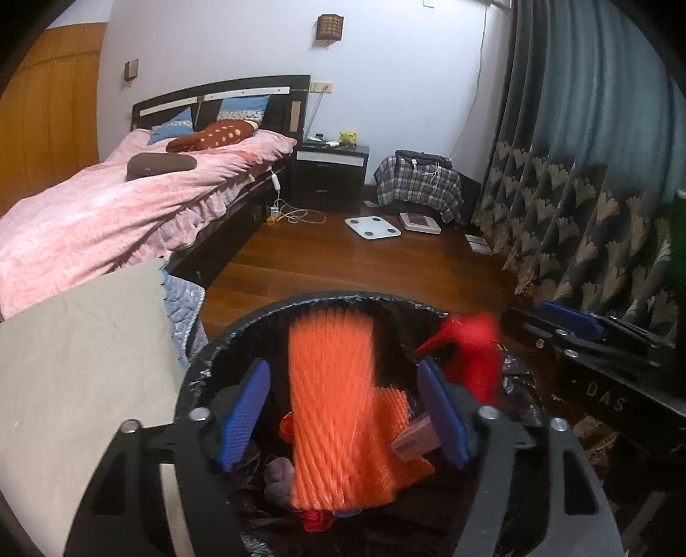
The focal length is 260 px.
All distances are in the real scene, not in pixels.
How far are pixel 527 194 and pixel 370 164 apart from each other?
118.3 centimetres

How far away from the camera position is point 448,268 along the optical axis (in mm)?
1396

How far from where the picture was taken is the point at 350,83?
149.9cm

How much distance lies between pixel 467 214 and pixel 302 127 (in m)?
1.414

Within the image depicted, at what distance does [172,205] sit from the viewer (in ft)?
2.341

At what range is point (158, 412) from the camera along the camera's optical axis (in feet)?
0.576

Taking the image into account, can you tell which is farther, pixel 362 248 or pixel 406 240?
pixel 406 240

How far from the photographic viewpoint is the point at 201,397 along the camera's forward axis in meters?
0.172

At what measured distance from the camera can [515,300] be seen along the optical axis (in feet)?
4.030

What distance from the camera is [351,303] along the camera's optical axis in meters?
0.321

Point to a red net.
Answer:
[471,355]

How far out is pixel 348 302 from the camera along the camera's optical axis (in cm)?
32.0

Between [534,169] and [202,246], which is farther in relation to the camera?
[534,169]

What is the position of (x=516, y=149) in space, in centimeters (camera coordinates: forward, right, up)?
(118.6, 106.9, 88.1)

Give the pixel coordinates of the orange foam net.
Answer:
[335, 398]

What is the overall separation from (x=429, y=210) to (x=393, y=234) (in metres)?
0.457

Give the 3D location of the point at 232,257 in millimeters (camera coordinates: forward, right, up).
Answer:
(1220, -552, 169)

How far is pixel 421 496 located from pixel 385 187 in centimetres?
180.1

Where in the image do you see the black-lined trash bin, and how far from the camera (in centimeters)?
(201,355), 20.6 centimeters

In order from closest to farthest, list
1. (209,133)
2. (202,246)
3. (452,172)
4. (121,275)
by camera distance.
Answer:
(121,275), (202,246), (209,133), (452,172)
